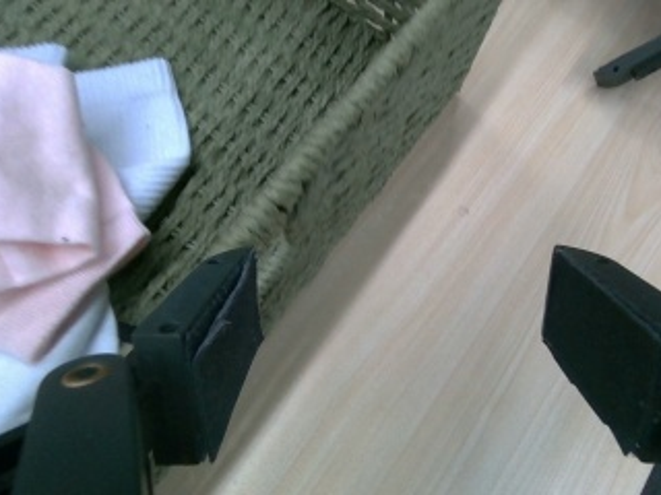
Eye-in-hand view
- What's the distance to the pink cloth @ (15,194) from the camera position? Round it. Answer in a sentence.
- The pink cloth @ (15,194) appears at a camera distance of 0.17 m.
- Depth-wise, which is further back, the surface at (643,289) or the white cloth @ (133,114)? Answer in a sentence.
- Given the surface at (643,289) and the white cloth @ (133,114), the farther one from the lens is the white cloth @ (133,114).
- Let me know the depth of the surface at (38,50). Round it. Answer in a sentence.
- The photo places the surface at (38,50) at a depth of 0.23 m.
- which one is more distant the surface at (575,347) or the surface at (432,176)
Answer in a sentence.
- Between the surface at (575,347) and the surface at (432,176), the greater distance from the camera belongs to the surface at (432,176).
